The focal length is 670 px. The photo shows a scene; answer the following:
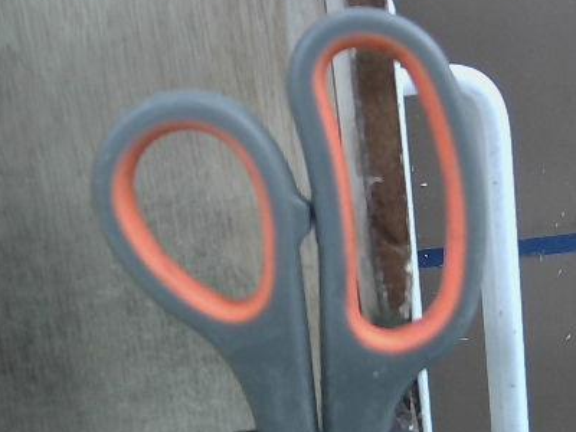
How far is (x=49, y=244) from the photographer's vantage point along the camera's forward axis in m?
0.21

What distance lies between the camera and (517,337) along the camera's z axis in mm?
185

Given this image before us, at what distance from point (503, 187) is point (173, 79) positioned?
10.2 centimetres

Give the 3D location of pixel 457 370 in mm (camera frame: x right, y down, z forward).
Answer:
(90, 82, 355)

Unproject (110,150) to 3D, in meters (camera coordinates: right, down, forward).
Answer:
(-0.037, -0.014, 0.140)

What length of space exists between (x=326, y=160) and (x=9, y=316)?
0.436ft

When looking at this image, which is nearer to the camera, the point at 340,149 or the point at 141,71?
the point at 340,149

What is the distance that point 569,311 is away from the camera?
1.150ft

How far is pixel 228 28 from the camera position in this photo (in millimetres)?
205

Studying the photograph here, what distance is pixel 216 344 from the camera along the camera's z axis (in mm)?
145

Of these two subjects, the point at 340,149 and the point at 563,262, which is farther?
the point at 563,262

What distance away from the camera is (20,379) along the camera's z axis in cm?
21.9

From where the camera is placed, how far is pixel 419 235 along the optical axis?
344mm

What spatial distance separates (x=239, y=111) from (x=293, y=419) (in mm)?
68

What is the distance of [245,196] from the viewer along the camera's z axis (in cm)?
21.2

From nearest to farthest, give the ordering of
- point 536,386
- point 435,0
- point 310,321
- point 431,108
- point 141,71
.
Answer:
1. point 431,108
2. point 310,321
3. point 141,71
4. point 435,0
5. point 536,386

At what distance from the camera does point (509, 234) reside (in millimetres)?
181

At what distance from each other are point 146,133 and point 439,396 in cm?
27.0

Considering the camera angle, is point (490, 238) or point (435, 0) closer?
point (490, 238)

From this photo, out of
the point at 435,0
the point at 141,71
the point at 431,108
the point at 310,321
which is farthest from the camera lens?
the point at 435,0

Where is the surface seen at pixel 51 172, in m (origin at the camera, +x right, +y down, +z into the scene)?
(-0.074, -0.014, 0.209)

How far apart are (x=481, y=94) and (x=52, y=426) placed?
0.17 meters

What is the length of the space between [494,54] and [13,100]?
8.97 inches
